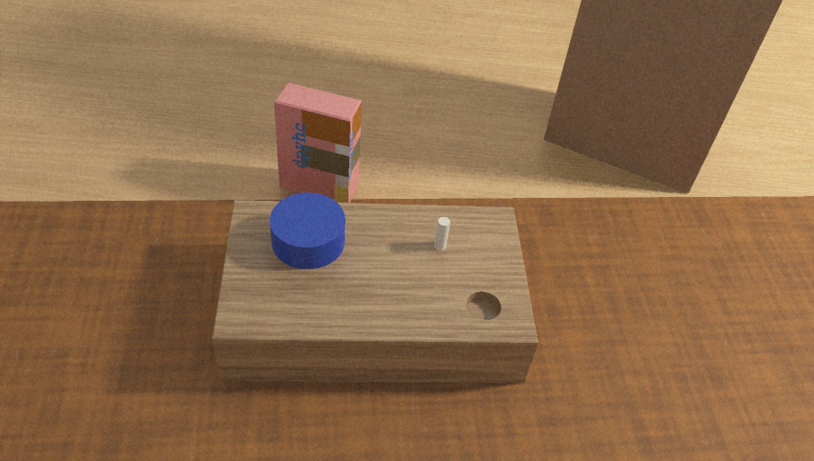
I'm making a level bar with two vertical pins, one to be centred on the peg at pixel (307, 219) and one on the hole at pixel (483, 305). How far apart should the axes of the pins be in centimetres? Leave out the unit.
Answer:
7.8
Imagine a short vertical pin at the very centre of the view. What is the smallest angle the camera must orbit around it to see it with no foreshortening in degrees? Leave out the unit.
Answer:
47
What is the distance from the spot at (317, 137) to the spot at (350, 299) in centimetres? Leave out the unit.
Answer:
8.7
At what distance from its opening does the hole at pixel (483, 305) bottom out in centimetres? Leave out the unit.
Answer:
0.6
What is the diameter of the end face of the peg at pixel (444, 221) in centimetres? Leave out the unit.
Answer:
0.5
